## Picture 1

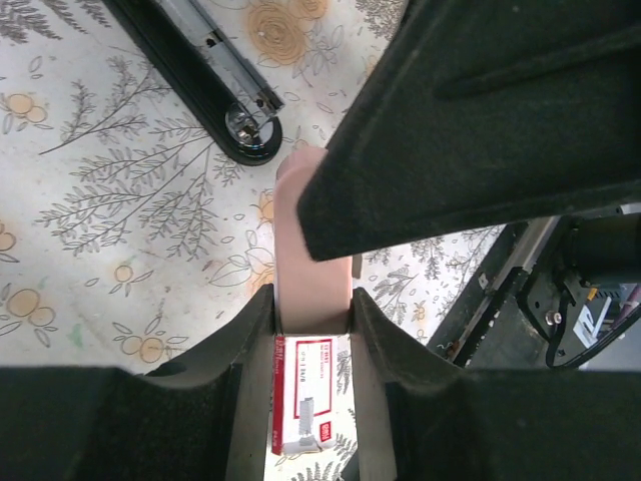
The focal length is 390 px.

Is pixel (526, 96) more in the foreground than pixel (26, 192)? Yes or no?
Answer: yes
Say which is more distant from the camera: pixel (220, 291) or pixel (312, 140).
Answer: pixel (312, 140)
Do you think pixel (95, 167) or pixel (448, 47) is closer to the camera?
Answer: pixel (448, 47)
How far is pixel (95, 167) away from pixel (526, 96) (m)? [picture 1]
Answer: 0.202 m
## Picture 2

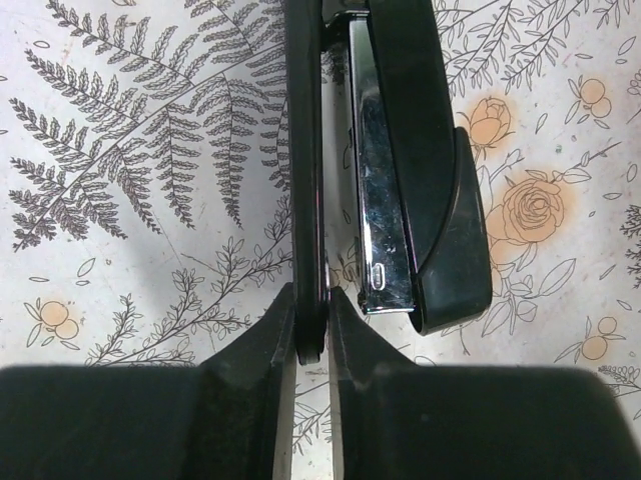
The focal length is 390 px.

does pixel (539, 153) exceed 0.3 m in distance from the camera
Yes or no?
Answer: no
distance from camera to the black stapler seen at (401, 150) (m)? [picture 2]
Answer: 0.119 m
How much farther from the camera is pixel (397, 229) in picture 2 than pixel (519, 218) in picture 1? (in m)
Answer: 0.057 m
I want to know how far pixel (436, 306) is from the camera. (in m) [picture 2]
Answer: 0.123 m
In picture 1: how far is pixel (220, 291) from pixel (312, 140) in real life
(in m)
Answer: 0.116 m
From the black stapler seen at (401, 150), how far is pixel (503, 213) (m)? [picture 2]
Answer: 0.064 m
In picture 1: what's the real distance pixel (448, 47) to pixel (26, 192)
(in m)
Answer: 0.201 m
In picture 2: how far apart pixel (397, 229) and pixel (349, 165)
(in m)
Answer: 0.039 m
